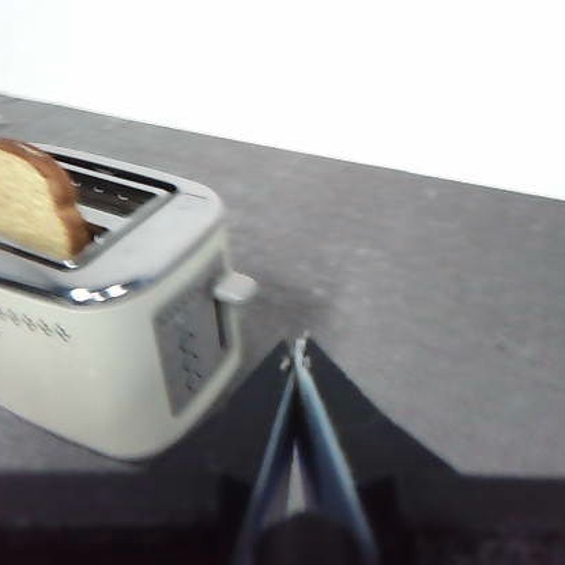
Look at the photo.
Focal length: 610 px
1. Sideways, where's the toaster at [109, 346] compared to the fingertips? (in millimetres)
119 mm to the left
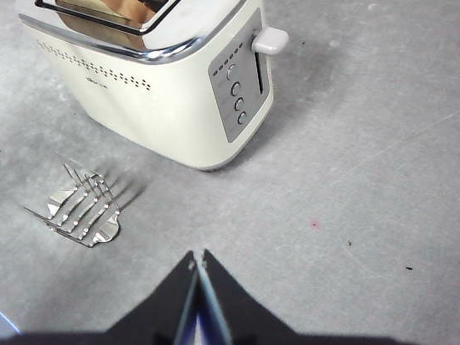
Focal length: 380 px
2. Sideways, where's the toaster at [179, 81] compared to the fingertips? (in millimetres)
16 mm to the left
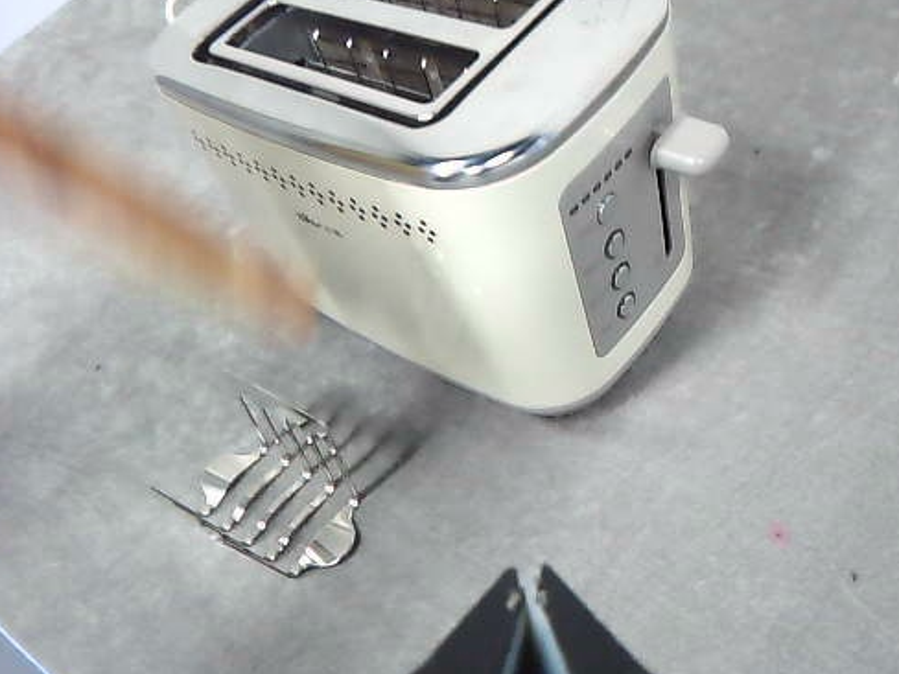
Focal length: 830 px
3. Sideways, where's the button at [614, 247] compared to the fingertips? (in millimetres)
38 mm to the right
